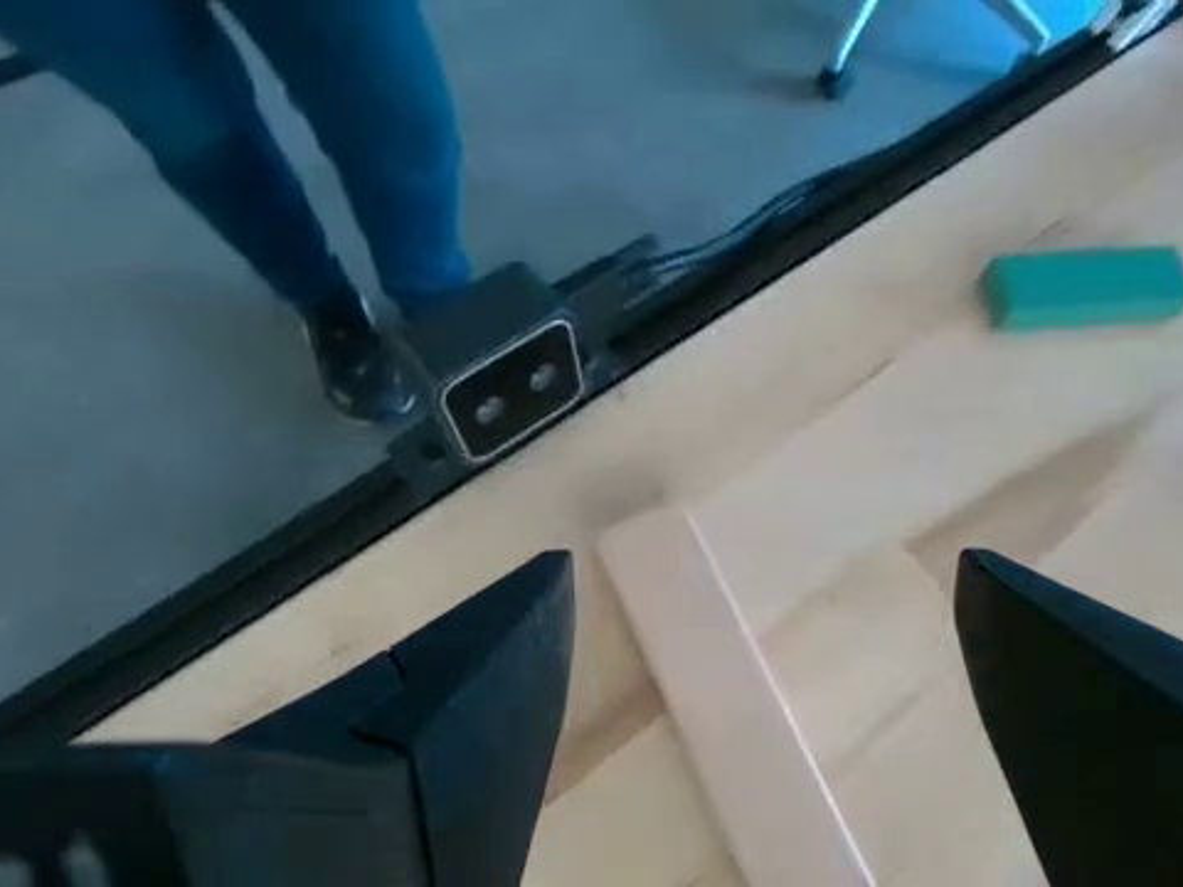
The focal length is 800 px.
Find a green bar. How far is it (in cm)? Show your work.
Pixel: (1088, 287)
Edge pixels: (1086, 250), (1091, 326)
Span in the image = √((1091 − 1086)² + (326 − 250)²) = 76 px
True span ≈ 2.8 cm
Distance from the camera = focal length × true span ÷ span in the image = 800 × 2.8 ÷ 76 = 29.5 cm
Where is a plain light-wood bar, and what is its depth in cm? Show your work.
Pixel: (733, 691)
Edge pixels: (679, 737), (779, 689)
Span in the image = √((779 − 679)² + (737 − 689)²) = 111 px
True span ≈ 3.1 cm
Distance from the camera = focal length × true span ÷ span in the image = 800 × 3.1 ÷ 111 = 22.3 cm
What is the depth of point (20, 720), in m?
0.219
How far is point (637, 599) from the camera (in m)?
0.232
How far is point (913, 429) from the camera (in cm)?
27.4
